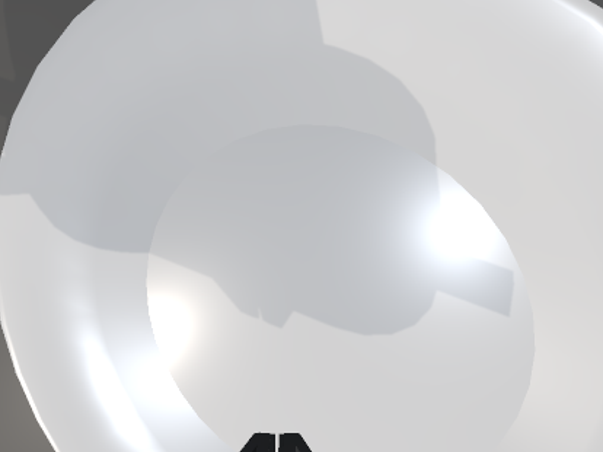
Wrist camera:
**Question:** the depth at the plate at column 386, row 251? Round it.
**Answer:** 15 cm.

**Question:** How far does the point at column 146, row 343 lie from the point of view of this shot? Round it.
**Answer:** 19 cm.

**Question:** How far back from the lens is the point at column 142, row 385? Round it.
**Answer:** 19 cm.

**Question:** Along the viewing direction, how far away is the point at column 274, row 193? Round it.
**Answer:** 16 cm.

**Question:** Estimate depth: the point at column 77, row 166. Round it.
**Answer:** 16 cm.

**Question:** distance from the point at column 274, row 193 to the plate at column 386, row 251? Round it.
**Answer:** 4 cm.

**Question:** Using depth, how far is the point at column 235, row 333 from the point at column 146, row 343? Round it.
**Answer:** 3 cm.

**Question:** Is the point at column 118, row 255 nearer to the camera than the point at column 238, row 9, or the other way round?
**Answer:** The point at column 238, row 9.

